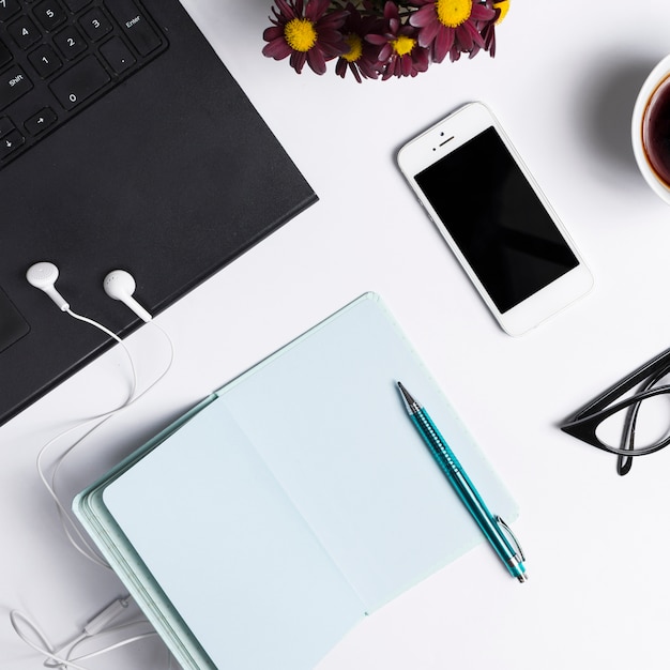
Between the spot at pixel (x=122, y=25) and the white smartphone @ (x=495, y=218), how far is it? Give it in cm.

22.7 centimetres

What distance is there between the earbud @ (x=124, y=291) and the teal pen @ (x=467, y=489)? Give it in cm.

22.0 centimetres

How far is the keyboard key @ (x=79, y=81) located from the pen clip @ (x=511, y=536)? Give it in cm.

34.7 centimetres

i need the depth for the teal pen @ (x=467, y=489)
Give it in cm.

59.6 centimetres

